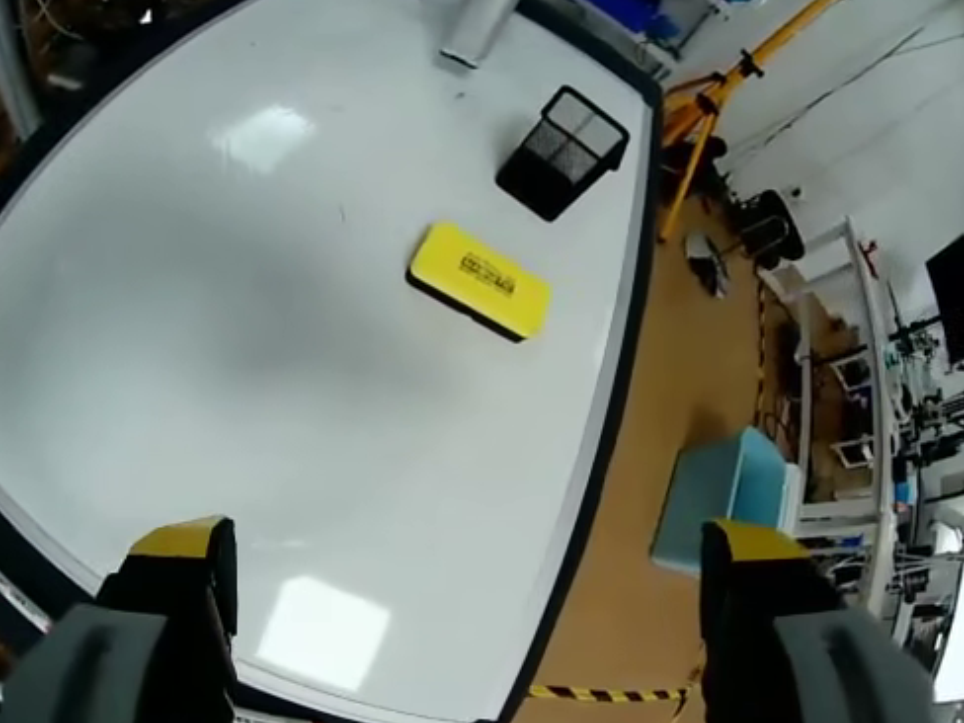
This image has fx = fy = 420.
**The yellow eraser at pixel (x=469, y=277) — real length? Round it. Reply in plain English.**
close to 4 inches

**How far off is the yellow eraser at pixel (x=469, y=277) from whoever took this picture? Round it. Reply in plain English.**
Close to 12 inches.

